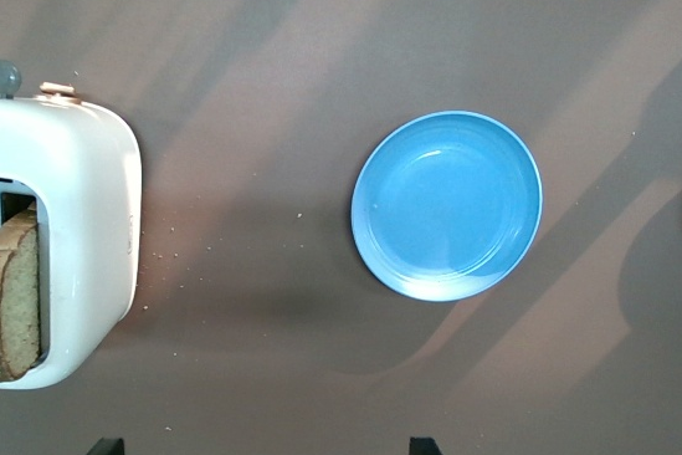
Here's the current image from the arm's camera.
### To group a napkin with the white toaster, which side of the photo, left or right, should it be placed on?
left

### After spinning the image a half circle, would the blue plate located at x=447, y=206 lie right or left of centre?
left

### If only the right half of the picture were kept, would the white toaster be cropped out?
yes

